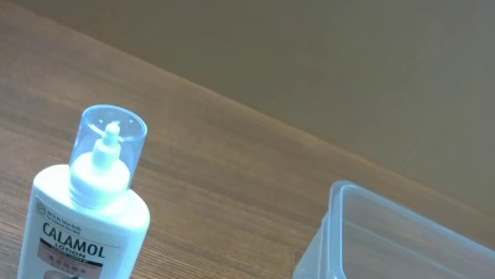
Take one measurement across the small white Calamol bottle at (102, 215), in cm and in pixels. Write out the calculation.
True size ≈ 5.9 cm
Edge pixels: (33, 190), (147, 231)
Apparent size = sqrt((147 - 33)^2 + (231 - 190)^2) = 121 px
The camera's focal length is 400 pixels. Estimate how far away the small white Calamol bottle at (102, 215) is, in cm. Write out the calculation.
Depth = focal length * true size / apparent size = 400 * 5.9 / 121 = 19.5 cm
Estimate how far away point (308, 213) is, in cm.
45.3
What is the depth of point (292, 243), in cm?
39.7
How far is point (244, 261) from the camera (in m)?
0.348
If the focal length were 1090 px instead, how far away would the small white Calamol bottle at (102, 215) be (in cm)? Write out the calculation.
Depth = focal length * true size / apparent size = 1090 * 5.9 / 121 = 53.1 cm
